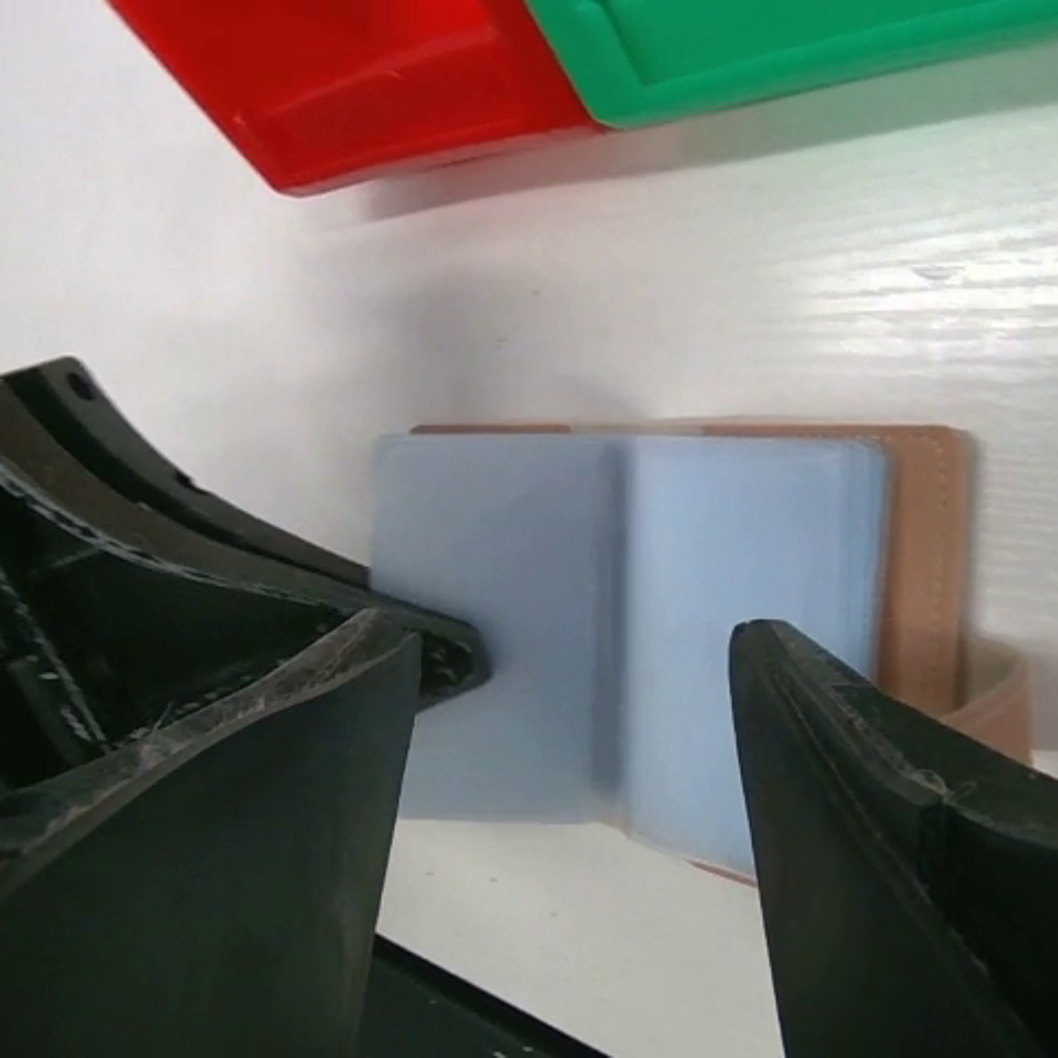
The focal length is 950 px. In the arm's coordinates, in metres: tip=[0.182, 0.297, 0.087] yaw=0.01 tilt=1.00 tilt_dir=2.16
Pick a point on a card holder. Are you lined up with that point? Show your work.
Card holder: pixel (929, 571)
Going straight down, the gripper lands at: (783, 591)
Gap right in the image: about 0.028 m
Gap up in the image: about 0.006 m
Image right, in the arm's axes = (cos(yaw), sin(yaw)) = (cos(0.01), sin(0.01)) = (1.000, 0.010)
Image up, in the arm's axes = (-sin(yaw), cos(yaw)) = (-0.010, 1.000)
Move = gap right * image right + gap up * image up = 0.028 * (1.000, 0.010) + 0.006 * (-0.010, 1.000) = (0.028, 0.006) m
New position = tip + move = (0.182, 0.297) + (0.028, 0.006) = (0.210, 0.303) m
Distance to move = sqrt(0.028^2 + 0.006^2) = 0.029 m
Lined up (within 0.02 m)? 0.029 >= 0.02, so no
